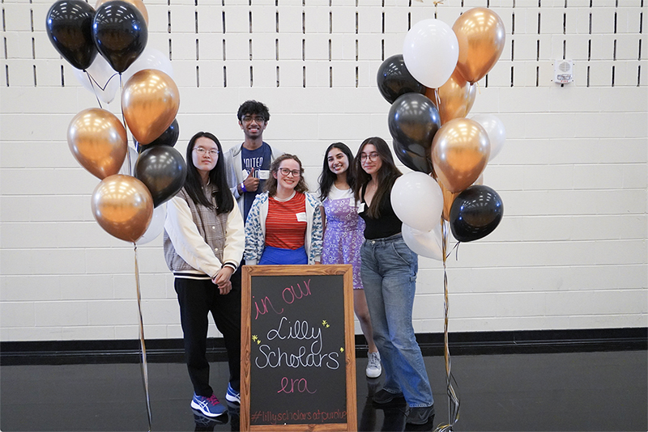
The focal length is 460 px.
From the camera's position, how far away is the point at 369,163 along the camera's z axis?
264 centimetres

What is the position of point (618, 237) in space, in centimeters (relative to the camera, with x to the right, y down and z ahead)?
(237, 17, 370)

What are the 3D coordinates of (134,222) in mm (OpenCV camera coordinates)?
(-699, 22, 1690)

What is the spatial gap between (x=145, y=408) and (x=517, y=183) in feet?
10.1

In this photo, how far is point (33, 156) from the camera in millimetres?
3463

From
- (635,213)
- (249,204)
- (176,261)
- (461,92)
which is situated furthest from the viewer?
(635,213)

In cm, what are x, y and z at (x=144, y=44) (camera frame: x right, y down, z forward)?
(-70, -67, 178)

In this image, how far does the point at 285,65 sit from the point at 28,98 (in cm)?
194

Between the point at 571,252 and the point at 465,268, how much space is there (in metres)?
0.87

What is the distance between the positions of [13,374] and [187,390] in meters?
1.27

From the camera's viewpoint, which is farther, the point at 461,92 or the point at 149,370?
the point at 149,370

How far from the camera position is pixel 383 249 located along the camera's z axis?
253cm

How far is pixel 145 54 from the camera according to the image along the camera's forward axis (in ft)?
6.31

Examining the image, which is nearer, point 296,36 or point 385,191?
point 385,191

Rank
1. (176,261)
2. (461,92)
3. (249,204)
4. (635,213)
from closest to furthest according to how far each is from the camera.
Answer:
(461,92) < (176,261) < (249,204) < (635,213)

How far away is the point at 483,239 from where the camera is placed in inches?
143

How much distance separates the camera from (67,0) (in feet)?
5.61

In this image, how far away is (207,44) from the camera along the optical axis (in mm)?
3459

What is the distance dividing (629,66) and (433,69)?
2787 millimetres

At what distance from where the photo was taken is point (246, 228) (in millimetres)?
2766

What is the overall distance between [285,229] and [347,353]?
0.88m

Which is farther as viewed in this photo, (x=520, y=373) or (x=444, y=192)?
(x=520, y=373)

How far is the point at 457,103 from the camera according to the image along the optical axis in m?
1.93
